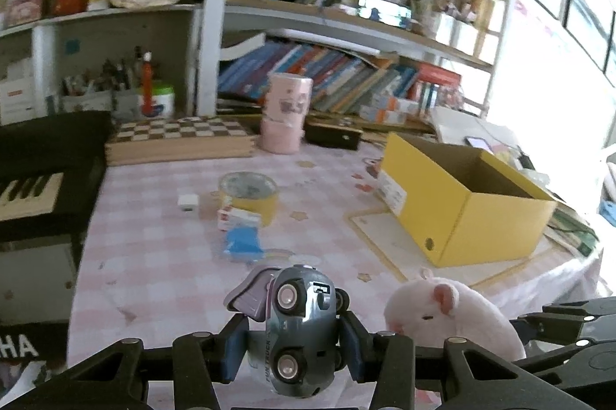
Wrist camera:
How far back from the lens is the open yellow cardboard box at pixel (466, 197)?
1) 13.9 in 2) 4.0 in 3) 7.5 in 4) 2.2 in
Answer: 1) 13.9 in
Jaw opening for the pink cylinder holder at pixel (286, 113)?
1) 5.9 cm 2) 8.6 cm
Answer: 2) 8.6 cm
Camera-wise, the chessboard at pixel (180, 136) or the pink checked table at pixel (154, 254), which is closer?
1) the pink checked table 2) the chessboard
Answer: 1) the pink checked table
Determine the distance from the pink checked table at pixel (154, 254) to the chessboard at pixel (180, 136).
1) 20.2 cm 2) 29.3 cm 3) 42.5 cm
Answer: 2) 29.3 cm
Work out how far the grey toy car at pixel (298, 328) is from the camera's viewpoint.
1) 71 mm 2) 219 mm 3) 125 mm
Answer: 3) 125 mm
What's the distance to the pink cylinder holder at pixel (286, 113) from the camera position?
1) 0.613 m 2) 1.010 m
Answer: 1) 0.613 m
